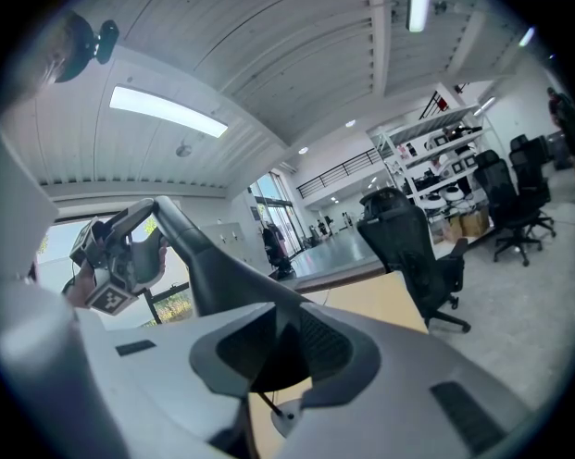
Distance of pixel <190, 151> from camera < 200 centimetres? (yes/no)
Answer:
Yes
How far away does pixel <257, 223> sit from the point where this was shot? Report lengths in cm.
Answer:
391
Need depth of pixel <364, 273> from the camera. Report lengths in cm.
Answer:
187
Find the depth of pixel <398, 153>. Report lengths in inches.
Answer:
51
